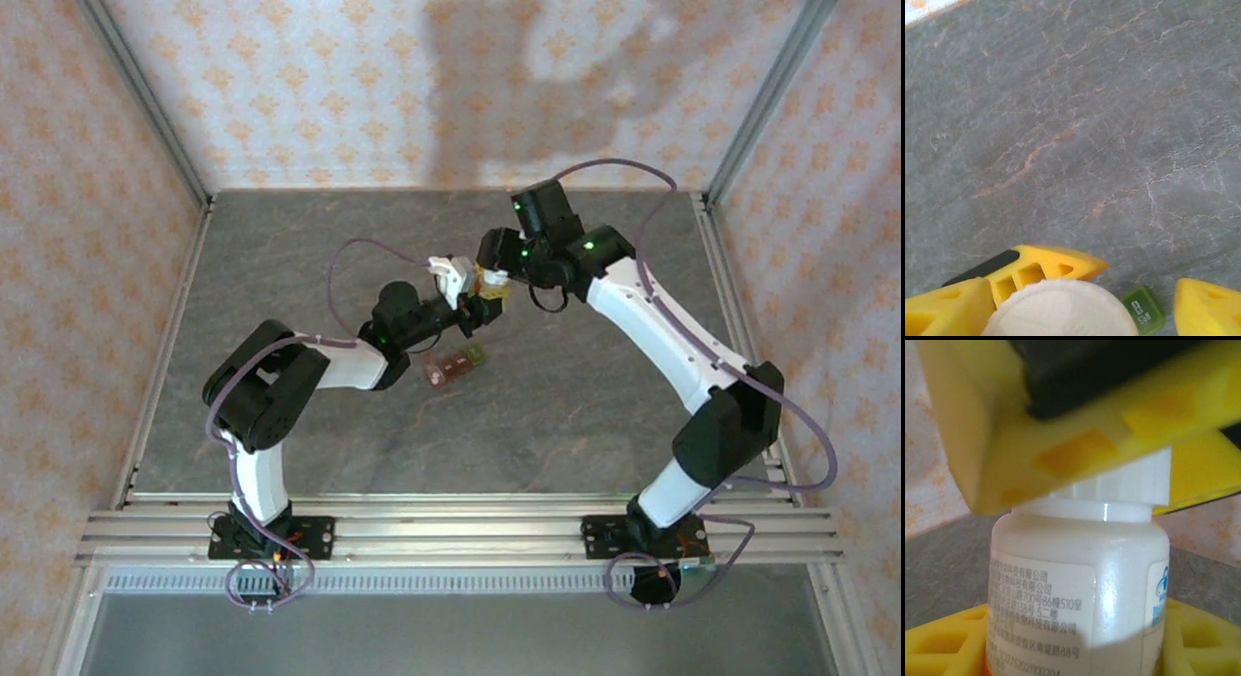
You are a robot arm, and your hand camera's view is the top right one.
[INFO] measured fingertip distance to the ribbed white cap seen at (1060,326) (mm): 15
